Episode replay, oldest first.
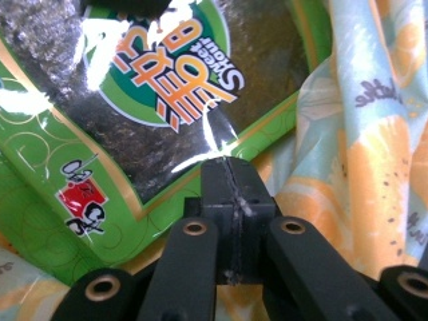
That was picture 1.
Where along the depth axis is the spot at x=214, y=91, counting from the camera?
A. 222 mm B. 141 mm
B

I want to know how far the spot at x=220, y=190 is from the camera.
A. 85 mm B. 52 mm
A

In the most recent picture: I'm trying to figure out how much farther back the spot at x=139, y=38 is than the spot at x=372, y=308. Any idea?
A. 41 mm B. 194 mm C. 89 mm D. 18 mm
C

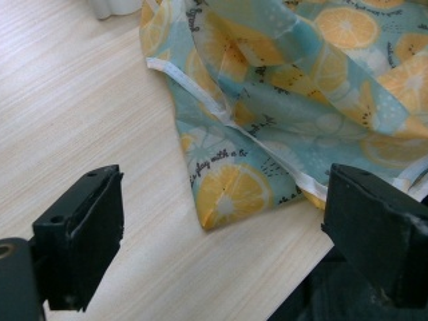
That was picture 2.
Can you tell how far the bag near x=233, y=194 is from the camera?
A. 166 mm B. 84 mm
A

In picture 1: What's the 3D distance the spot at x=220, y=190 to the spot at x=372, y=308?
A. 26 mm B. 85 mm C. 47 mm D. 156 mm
C

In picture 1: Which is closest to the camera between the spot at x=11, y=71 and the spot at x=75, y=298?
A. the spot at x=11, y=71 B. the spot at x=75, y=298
B

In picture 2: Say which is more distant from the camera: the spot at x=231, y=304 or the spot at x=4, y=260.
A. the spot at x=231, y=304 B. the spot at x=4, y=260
A

